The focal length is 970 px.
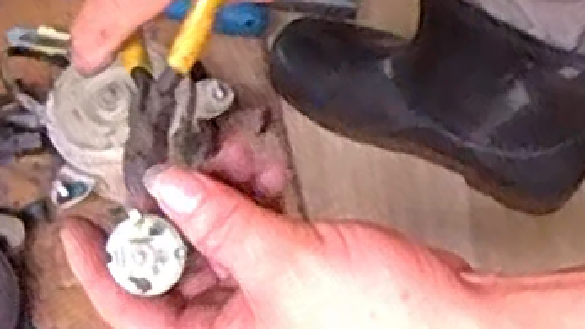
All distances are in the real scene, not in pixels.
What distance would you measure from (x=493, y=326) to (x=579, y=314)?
25 mm

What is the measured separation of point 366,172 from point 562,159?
0.451 feet

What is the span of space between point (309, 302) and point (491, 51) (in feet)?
1.208

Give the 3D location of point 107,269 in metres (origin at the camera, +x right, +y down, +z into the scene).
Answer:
(-0.063, 0.036, 0.329)

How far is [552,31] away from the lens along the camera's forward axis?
1.839ft

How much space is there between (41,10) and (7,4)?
0.030 m

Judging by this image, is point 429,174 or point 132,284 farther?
point 429,174

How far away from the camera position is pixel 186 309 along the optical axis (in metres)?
0.329

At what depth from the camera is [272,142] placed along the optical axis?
0.719 meters

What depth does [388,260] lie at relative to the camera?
30.0 cm

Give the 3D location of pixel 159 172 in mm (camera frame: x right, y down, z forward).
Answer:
(-44, 3, 321)

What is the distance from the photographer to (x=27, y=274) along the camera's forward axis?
2.078 ft

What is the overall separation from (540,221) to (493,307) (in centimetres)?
43.5

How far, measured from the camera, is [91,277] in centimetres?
33.2

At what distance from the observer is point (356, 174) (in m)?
0.707

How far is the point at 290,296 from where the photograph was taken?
298mm

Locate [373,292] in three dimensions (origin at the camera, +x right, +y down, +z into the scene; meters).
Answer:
(0.025, 0.039, 0.297)

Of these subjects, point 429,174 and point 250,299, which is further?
point 429,174

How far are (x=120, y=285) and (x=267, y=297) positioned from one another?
0.056 meters

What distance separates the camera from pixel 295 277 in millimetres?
299
